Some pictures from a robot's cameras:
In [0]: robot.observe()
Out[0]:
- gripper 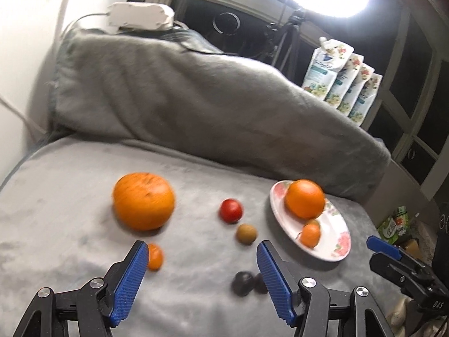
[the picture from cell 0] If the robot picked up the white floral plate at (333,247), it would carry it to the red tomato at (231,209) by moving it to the left in the frame.
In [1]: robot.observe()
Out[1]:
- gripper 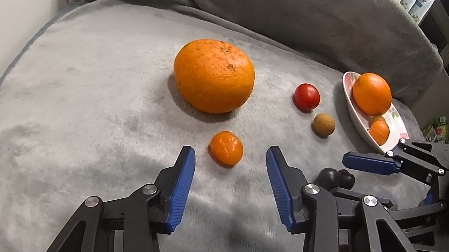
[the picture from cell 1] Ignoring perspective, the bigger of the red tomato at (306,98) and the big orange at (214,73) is the big orange.
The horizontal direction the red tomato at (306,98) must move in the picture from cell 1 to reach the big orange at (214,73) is left.
